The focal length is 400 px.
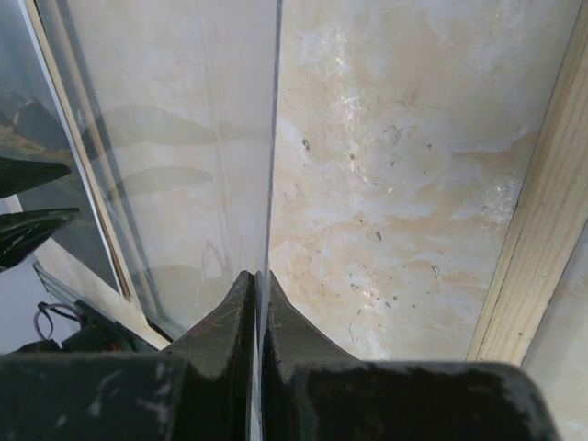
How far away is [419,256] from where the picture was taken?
0.186 metres

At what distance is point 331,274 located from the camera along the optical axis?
231mm

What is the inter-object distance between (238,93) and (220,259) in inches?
5.45

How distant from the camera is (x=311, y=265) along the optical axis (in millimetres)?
237

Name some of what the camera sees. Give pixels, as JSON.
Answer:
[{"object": "clear pane", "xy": [182, 138]}]

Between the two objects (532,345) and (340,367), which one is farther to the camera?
(532,345)

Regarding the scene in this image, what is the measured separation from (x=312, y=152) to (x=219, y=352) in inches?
5.36

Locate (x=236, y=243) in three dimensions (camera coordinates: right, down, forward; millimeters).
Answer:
(-40, 16, 276)

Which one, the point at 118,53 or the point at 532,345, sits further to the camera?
the point at 118,53

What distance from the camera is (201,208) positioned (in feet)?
0.930

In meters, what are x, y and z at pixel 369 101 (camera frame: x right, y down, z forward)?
(0.031, -0.049, 0.165)

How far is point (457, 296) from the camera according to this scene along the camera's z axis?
0.184 m

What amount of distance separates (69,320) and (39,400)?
0.829 meters

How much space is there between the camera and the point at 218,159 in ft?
0.800

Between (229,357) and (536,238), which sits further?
(536,238)

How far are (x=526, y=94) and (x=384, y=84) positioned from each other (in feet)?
0.161

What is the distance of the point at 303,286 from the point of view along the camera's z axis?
253 millimetres

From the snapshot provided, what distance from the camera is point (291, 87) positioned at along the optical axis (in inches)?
7.28
